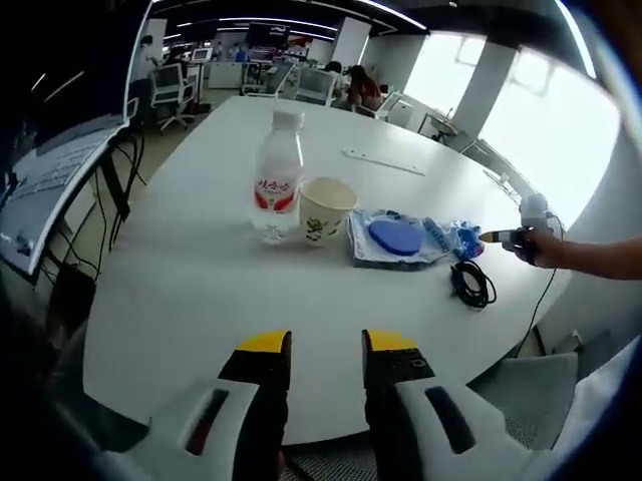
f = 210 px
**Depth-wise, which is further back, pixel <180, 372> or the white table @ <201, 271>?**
It would be the white table @ <201, 271>.

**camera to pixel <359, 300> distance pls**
I'd estimate 25.9 cm.

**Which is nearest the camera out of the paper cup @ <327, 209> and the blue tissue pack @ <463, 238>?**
I'd say the paper cup.

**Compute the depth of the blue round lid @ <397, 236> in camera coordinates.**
34.5 cm.

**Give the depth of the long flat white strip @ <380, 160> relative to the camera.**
Somewhere near 57.9 cm.

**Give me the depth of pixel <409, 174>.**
Somewhere near 57.7 cm.

